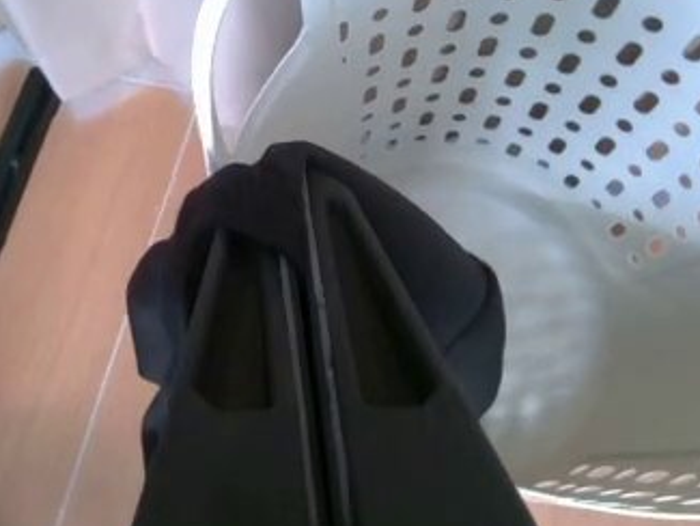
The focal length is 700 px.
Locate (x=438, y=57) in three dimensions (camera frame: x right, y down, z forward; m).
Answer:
(0.073, -0.176, 0.610)

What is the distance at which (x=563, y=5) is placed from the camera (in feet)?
1.819

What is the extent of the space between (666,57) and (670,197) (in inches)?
5.17

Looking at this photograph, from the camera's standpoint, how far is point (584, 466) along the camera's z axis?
2.077 ft

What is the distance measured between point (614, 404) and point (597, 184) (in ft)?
0.657

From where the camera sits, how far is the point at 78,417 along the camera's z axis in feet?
2.215

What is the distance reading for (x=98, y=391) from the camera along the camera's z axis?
686mm

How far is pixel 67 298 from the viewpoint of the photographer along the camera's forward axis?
28.10 inches

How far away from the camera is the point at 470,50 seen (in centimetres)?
60.7

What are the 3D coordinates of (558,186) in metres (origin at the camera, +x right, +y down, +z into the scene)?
(0.203, -0.077, 0.736)

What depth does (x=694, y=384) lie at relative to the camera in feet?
1.892

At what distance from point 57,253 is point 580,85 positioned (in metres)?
0.541

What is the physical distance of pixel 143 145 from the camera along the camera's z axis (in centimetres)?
78.5

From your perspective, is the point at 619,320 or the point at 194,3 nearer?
the point at 194,3

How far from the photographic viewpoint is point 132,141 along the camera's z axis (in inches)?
30.92

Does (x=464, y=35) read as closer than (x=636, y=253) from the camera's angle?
Yes

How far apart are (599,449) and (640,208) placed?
214 mm

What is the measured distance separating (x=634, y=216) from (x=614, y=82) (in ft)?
0.451

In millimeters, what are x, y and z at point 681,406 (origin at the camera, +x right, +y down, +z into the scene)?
(243, 106, 576)

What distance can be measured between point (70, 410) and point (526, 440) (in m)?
0.443
